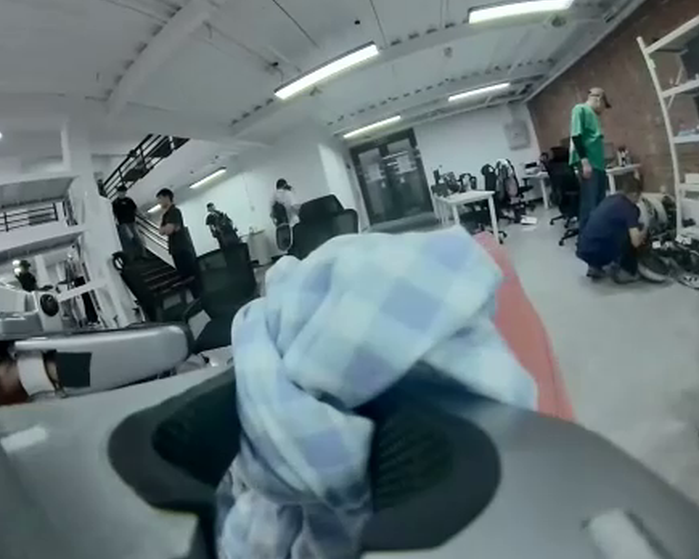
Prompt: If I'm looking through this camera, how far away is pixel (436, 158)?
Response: about 469.9 centimetres

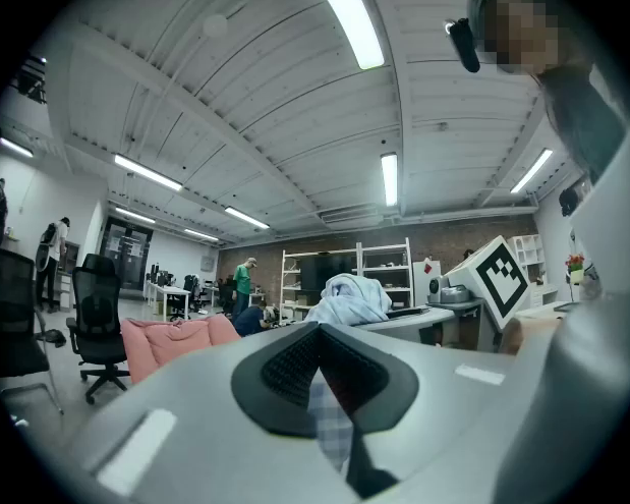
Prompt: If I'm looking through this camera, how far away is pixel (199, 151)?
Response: about 180.6 centimetres

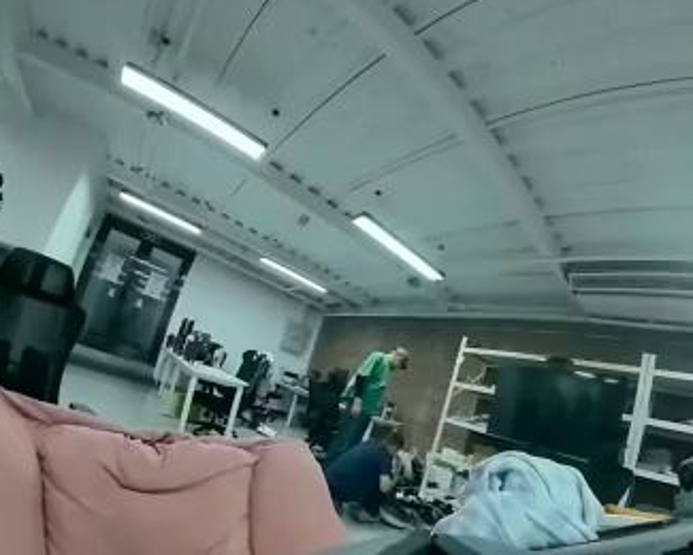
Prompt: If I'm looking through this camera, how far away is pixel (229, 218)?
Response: about 503.3 centimetres

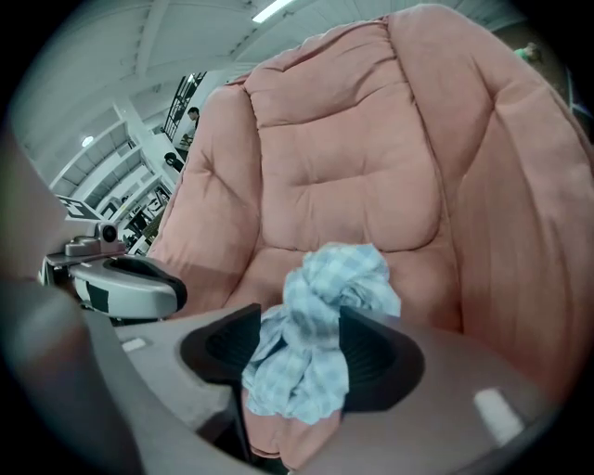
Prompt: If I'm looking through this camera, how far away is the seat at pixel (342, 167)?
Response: about 24.5 centimetres

